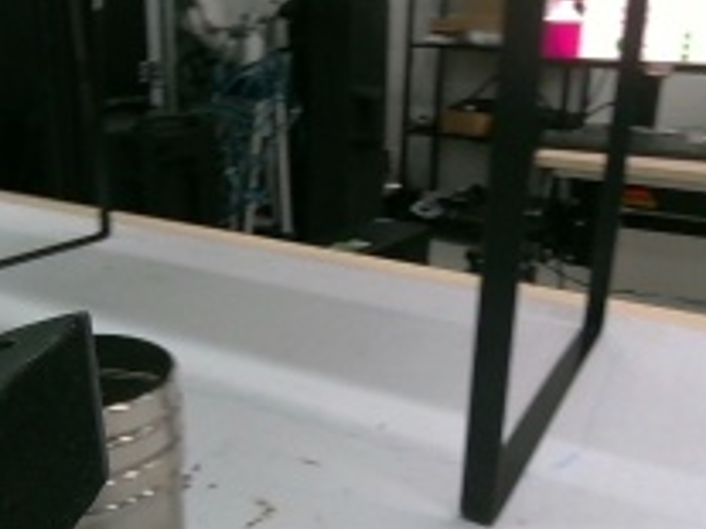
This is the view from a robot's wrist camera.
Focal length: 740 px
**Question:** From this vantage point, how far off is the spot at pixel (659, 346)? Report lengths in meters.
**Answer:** 0.39

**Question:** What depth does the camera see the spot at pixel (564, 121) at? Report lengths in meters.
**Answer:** 2.93

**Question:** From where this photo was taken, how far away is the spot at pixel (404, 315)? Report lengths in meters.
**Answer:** 0.42

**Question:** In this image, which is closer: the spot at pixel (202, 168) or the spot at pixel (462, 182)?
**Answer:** spot at pixel (202, 168)

